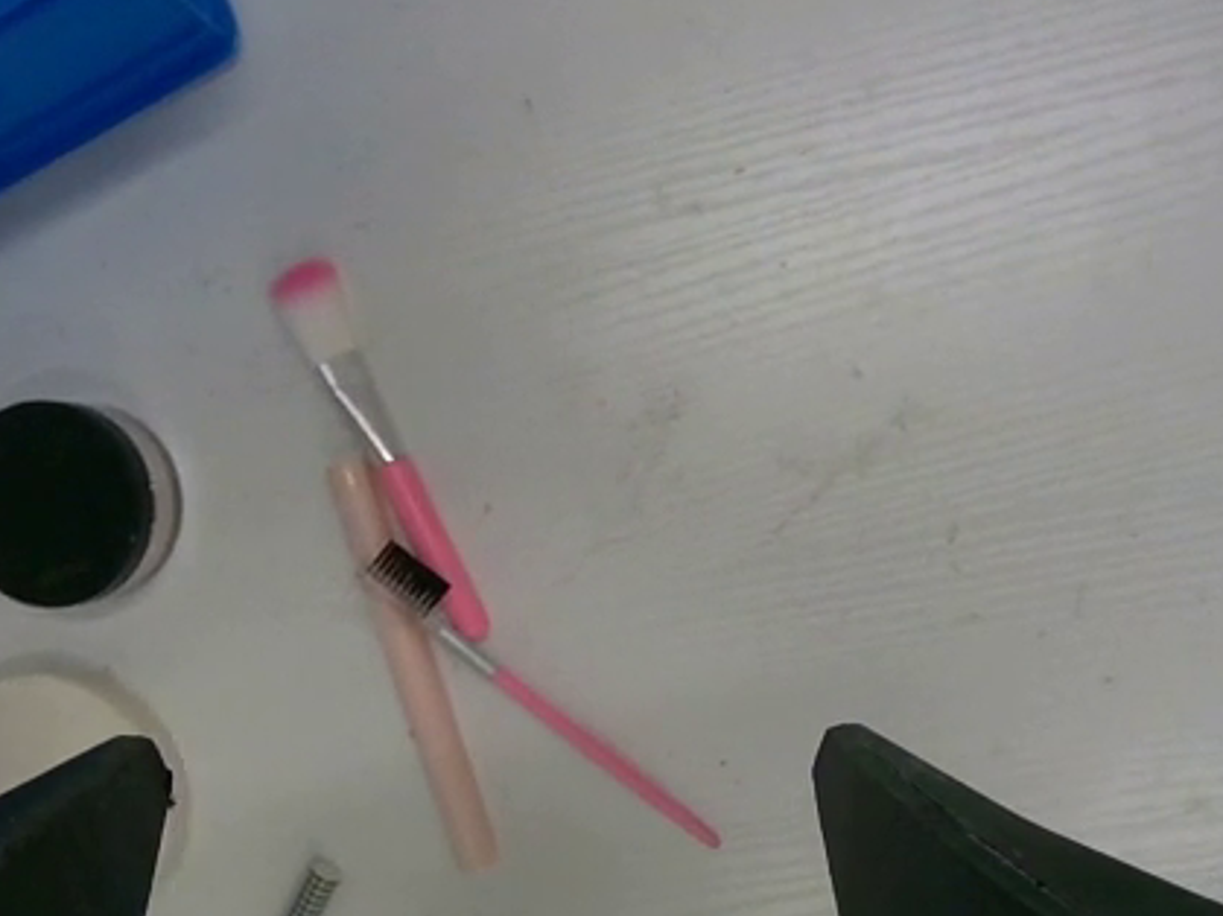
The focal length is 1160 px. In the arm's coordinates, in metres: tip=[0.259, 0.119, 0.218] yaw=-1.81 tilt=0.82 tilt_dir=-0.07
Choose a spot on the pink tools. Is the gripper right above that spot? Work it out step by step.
Pink tools: at (392, 453)
Spot straight below the gripper: (638, 624)
Error right in the image ≈ -0.071 m
Error up in the image ≈ 0.051 m
Image right, in the arm's axes = (cos(yaw), sin(yaw)) = (cos(-1.81), sin(-1.81)) = (-0.237, -0.972)
Image up, in the arm's axes = (-sin(yaw), cos(yaw)) = (0.972, -0.237)
Move = error right × image right + error up × image up = -0.071 × (-0.237, -0.972) + 0.051 × (0.972, -0.237) = (0.066, 0.057) m
New position = tip + move = (0.259, 0.119) + (0.066, 0.057) = (0.325, 0.176) m
Length of the move = √(0.066² + 0.057²) = 0.087 m
Lined up (within 0.02 m)? 0.087 ≥ 0.02, so no
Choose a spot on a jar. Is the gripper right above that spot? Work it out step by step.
Jar: at (59, 506)
Spot straight below the gripper: (638, 624)
Error right in the image ≈ -0.165 m
Error up in the image ≈ 0.037 m
Image right, in the arm's axes = (cos(yaw), sin(yaw)) = (cos(-1.81), sin(-1.81)) = (-0.237, -0.972)
Image up, in the arm's axes = (-sin(yaw), cos(yaw)) = (0.972, -0.237)
Move = error right × image right + error up × image up = -0.165 × (-0.237, -0.972) + 0.037 × (0.972, -0.237) = (0.075, 0.152) m
New position = tip + move = (0.259, 0.119) + (0.075, 0.152) = (0.334, 0.271) m
Length of the move = √(0.075² + 0.152²) = 0.169 m
Lined up (within 0.02 m)? 0.169 ≥ 0.02, so no
